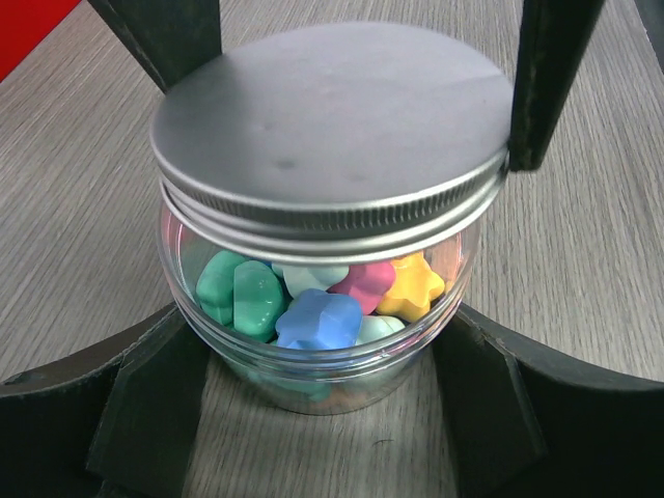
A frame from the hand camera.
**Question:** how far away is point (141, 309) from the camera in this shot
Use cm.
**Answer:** 15.4

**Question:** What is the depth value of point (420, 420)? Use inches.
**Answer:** 5.2

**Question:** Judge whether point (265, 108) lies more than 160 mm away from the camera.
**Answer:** no

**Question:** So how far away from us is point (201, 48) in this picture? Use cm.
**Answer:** 10.9

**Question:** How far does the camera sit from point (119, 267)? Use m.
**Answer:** 0.165

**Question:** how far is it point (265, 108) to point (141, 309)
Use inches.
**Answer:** 4.1

